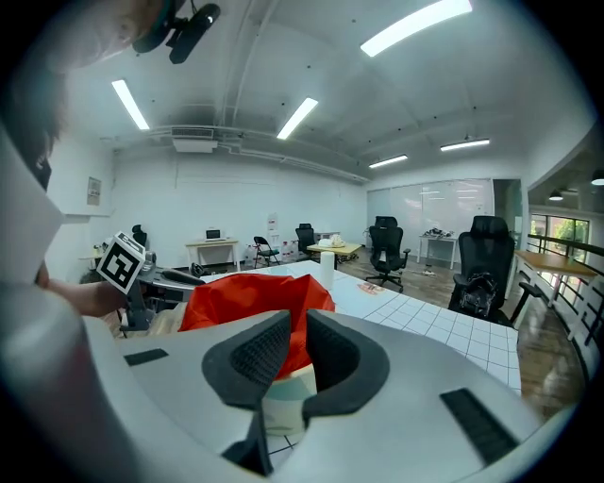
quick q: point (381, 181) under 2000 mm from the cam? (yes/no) no
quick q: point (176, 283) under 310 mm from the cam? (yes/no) yes
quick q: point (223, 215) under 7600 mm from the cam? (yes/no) yes
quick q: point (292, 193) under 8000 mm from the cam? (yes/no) yes
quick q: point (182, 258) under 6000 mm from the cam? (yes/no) yes
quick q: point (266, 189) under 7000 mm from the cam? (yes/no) yes
